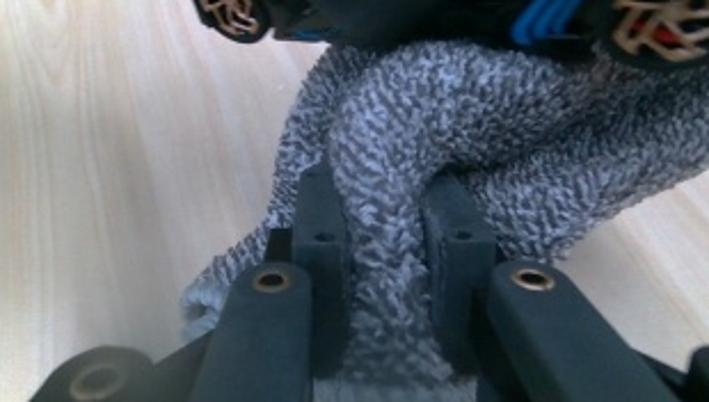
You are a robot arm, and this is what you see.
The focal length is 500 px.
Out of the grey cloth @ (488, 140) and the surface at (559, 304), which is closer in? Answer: the surface at (559, 304)
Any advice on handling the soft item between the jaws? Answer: Keep a firm pinch on the bunched fabric and lift slowly so it doesn't slip or drag nearby things along.
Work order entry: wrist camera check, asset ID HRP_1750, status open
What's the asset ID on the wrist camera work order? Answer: The asset ID is HRP_1750.
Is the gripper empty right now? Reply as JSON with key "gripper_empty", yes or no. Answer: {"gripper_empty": "no"}
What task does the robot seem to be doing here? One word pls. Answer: Grasping
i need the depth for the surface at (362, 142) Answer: about 0.087 meters
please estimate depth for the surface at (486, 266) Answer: about 0.077 meters
